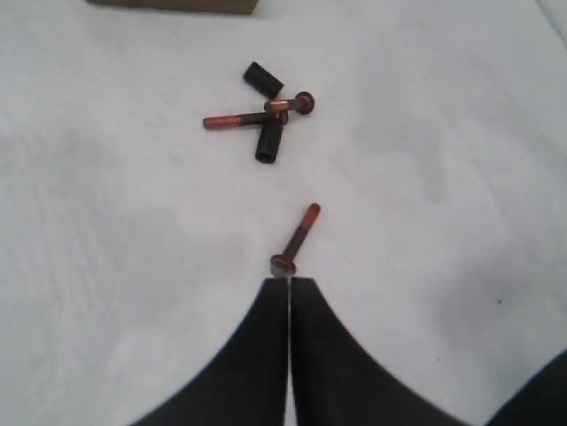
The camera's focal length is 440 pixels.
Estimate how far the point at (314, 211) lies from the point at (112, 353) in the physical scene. Close to 0.182 meters.
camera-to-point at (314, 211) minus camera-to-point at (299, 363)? Roughly 0.274 meters.
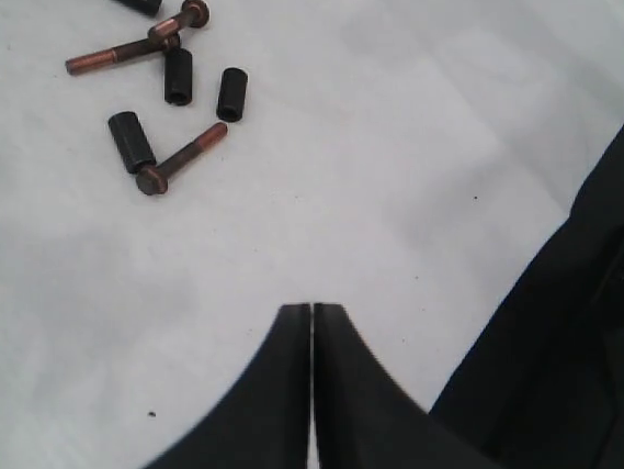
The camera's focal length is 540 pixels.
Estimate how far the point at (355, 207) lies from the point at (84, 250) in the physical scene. Close to 0.189 meters.
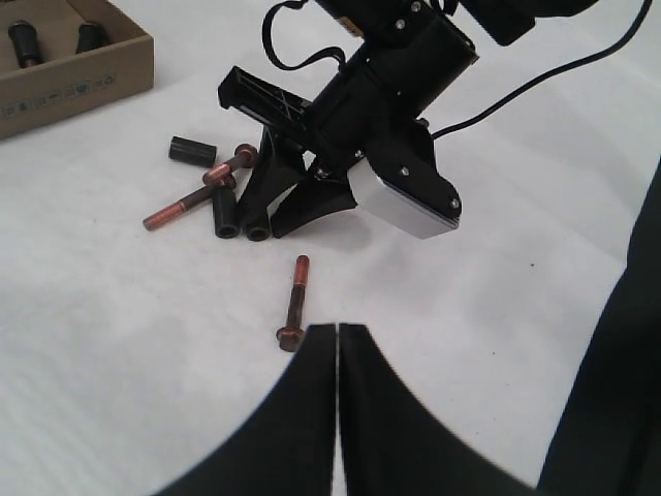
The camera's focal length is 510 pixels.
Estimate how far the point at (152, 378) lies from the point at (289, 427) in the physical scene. Close to 0.273 meters.
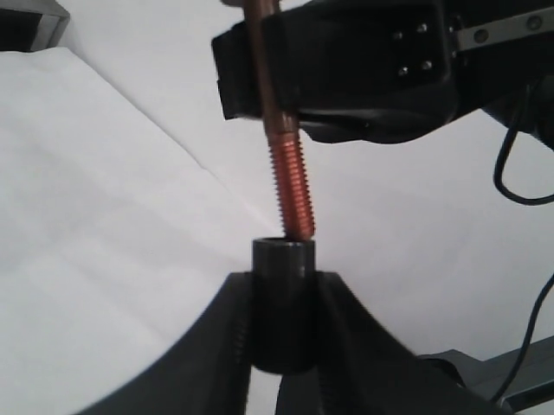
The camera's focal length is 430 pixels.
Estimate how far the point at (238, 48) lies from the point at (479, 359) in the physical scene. Close to 0.812 meters.
